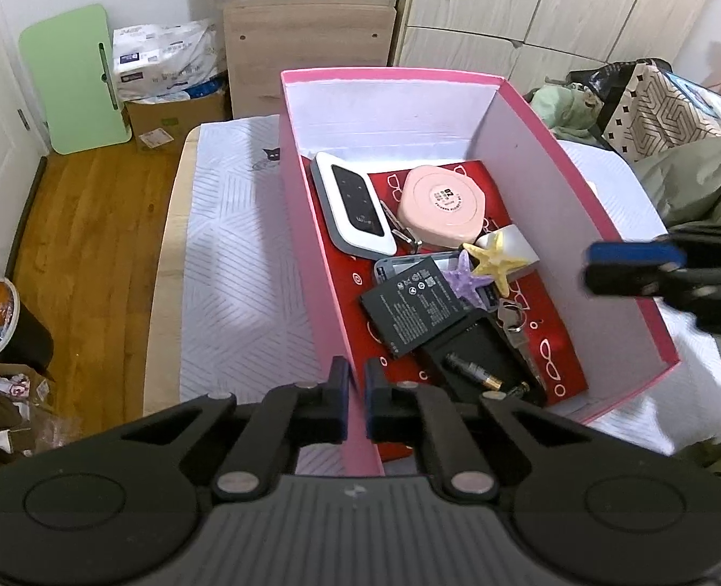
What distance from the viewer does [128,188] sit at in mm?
1208

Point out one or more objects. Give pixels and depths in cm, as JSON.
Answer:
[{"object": "small cylindrical battery", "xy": [473, 371], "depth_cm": 26.0}, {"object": "pink round case", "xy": [444, 204], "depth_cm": 32.6}, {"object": "pink box", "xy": [531, 118], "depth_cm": 30.1}, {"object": "flat black battery pack", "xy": [414, 306], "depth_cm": 27.4}, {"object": "green board", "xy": [72, 75], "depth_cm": 99.8}]

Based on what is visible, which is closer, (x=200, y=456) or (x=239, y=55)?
(x=200, y=456)

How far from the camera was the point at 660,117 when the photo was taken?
66.3 centimetres

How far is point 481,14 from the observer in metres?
0.876

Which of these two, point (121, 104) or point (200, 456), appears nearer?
point (200, 456)

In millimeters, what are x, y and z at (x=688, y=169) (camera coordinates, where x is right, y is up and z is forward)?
(564, 201, 488)

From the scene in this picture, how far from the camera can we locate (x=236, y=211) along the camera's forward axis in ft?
1.098

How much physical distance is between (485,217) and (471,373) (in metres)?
0.165

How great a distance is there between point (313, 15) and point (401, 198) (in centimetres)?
82.2

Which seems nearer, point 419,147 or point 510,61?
point 419,147

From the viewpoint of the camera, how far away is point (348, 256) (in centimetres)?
29.8

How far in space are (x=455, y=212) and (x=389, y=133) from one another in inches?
3.97

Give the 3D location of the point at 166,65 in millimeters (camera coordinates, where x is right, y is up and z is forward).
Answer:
(-584, 679, 958)

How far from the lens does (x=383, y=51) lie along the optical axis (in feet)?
3.245

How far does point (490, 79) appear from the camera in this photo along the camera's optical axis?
1.048 ft

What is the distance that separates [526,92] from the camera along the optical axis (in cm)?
115.1

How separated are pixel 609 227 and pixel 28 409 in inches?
46.36
